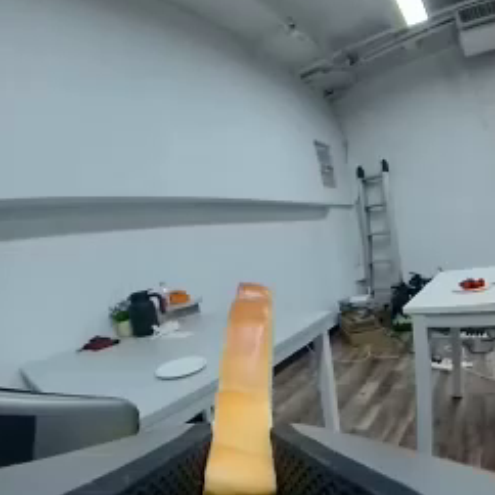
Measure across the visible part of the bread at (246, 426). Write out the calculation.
Actual size ≈ 2.2 cm
Edge pixels: (211, 426), (271, 426)
Apparent size = 271 − 211 = 60 px
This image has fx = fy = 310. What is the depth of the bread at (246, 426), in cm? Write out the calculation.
Depth = focal length × actual size / apparent size = 310 × 2.2 / 60 = 11.4 cm
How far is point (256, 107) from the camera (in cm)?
250.4
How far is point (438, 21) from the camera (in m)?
2.40
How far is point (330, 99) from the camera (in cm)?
379.8
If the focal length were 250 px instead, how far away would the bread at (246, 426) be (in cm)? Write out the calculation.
Depth = focal length × actual size / apparent size = 250 × 2.2 / 60 = 9.2 cm
